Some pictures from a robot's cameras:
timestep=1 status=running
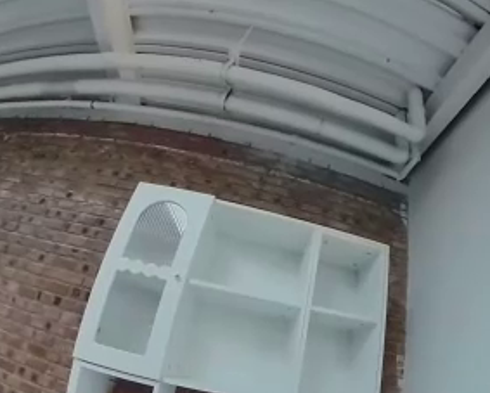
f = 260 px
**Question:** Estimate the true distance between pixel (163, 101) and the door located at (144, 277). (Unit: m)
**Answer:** 1.08 metres

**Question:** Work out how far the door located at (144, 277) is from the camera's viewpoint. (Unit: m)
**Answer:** 0.82 metres

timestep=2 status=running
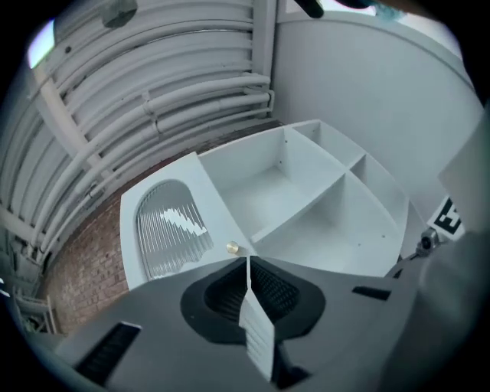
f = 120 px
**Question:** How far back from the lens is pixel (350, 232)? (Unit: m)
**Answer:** 0.39 metres

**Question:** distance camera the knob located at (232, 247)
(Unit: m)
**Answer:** 0.19 metres

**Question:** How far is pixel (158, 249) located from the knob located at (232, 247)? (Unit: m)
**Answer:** 0.17 metres

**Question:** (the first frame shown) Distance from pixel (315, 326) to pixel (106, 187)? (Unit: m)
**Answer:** 1.26 metres

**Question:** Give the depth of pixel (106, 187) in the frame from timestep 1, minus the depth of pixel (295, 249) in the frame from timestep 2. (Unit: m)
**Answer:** 1.01 metres

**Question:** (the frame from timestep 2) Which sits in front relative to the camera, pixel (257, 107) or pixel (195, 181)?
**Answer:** Pixel (195, 181)

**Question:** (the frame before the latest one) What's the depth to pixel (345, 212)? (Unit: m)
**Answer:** 1.39 metres

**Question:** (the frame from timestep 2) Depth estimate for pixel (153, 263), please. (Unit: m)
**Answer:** 0.19 metres

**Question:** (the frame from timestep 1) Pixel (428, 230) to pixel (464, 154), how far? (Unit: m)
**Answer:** 0.44 metres

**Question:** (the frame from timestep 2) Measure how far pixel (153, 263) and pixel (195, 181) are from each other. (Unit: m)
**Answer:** 0.22 metres

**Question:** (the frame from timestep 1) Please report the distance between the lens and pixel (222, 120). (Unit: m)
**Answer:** 1.51 metres

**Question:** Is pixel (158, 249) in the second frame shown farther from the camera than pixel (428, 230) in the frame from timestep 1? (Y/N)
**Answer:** N

